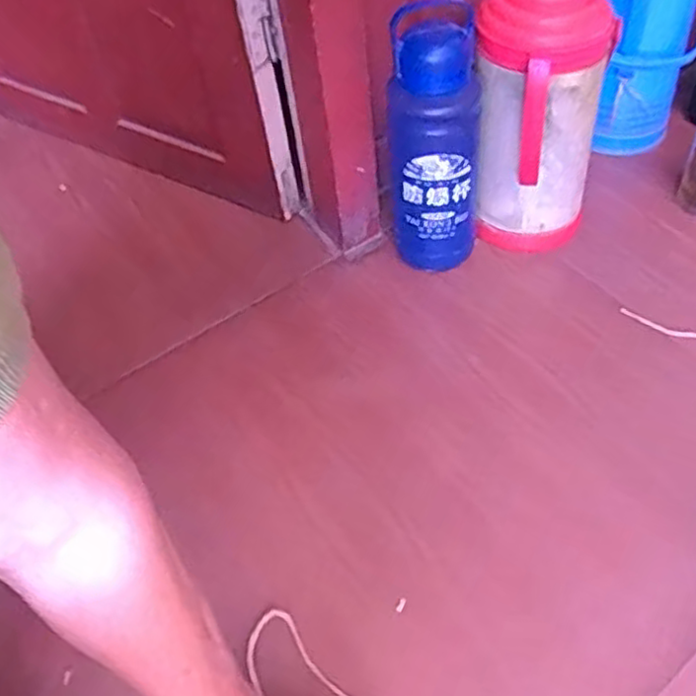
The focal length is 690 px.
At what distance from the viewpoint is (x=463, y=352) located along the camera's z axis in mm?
802

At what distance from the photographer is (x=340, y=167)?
805 mm

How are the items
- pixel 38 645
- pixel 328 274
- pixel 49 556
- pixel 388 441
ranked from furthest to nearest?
pixel 328 274 → pixel 388 441 → pixel 38 645 → pixel 49 556

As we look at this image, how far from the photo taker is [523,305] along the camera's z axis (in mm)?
838

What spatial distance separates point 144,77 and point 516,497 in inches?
27.19

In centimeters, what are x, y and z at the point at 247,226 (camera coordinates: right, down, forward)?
(-13.9, -17.1, 96.8)

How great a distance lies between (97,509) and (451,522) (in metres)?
0.424

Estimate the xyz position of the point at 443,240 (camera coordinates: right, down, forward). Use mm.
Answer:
(117, -132, 825)

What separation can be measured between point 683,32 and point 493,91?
347 millimetres

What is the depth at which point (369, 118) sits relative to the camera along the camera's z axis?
0.789 metres

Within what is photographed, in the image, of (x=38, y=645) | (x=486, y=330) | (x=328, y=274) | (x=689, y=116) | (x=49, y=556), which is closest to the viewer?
(x=49, y=556)

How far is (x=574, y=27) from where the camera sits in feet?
2.141

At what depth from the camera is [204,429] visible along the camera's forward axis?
0.752 m

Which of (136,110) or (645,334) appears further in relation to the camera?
(136,110)

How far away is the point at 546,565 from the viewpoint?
0.626 m

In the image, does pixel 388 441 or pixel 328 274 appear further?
pixel 328 274

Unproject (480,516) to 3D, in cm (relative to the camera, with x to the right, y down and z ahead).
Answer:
(12.9, 16.2, 66.7)

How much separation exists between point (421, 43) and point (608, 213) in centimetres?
39.2

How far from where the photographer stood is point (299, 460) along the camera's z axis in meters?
0.734

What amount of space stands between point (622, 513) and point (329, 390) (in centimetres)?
33.5

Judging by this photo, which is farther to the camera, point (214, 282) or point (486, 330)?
point (214, 282)

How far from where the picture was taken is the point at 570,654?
0.583 meters
